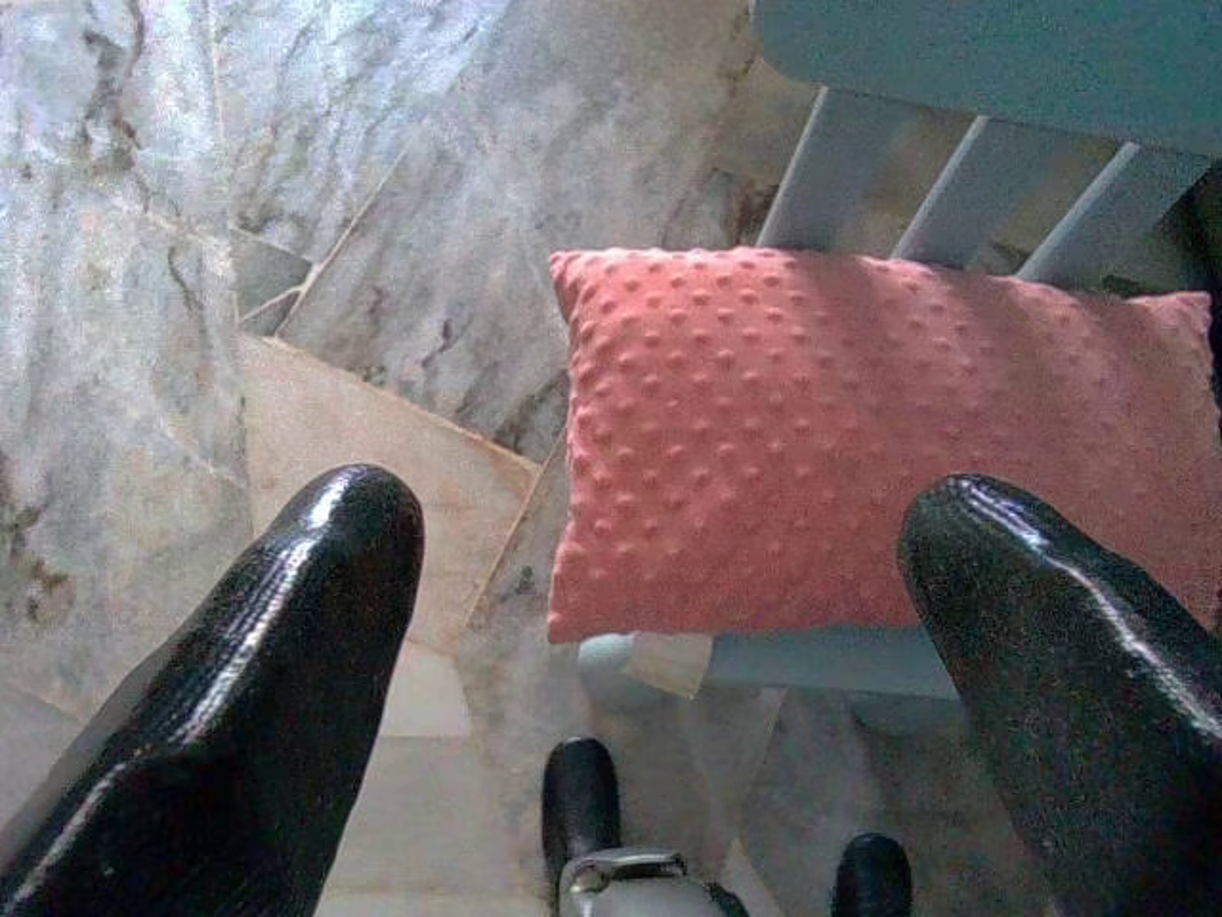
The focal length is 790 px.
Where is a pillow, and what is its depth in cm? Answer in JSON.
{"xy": [770, 400], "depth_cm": 42.9}
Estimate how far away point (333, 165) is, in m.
0.855
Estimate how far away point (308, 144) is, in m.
0.860
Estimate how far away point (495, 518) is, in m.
0.752
